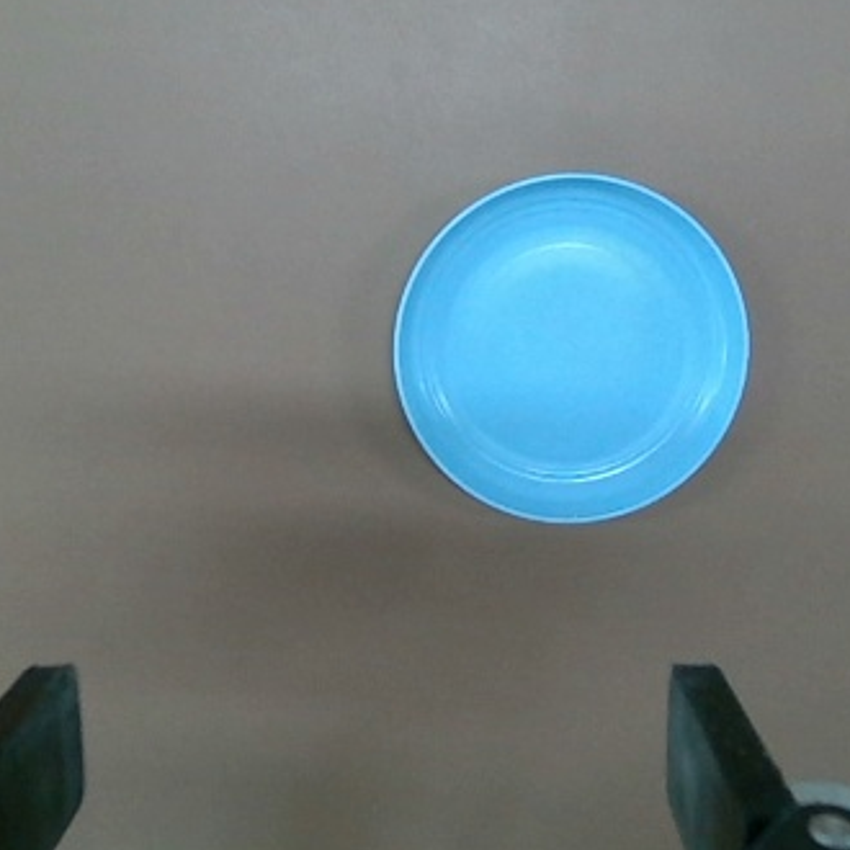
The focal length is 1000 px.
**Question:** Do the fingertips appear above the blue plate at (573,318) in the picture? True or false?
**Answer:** false

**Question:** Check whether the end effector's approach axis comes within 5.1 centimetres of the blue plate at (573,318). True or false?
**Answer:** false

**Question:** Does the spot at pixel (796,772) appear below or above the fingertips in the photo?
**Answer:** below

